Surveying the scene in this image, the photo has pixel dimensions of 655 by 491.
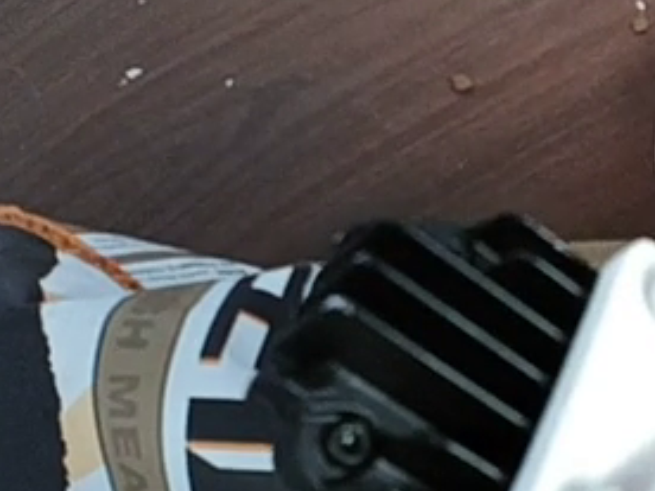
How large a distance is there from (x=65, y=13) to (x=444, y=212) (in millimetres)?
252

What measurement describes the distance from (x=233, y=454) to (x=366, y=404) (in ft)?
0.312

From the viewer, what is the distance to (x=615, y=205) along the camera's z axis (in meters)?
0.321

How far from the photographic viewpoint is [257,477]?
0.509 ft

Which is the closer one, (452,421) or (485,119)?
(452,421)

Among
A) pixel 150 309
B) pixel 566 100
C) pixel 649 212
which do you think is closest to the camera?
pixel 150 309

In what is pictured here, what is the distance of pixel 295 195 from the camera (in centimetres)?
35.4

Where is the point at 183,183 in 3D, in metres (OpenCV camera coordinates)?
(-0.067, -0.029, 0.369)

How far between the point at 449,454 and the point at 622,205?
27.9cm

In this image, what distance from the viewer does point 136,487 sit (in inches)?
6.59

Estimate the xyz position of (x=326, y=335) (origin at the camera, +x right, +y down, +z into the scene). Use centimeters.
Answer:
(0.0, 0.8, 7.1)

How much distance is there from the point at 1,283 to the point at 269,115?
19.4cm

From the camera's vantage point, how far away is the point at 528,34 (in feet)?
1.186

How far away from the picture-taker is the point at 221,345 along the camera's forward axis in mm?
165

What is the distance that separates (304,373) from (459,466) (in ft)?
0.053

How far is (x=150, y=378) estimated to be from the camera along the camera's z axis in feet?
0.551

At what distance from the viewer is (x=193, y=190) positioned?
36.6cm

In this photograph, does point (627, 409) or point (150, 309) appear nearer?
point (627, 409)

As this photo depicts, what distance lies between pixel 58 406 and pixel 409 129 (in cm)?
21.9

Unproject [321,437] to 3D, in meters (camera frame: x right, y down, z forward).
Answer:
(-0.001, 0.017, 0.069)

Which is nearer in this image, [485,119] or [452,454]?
[452,454]

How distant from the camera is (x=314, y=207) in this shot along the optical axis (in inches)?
13.76

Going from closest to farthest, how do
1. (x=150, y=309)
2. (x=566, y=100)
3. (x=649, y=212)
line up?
(x=150, y=309), (x=649, y=212), (x=566, y=100)
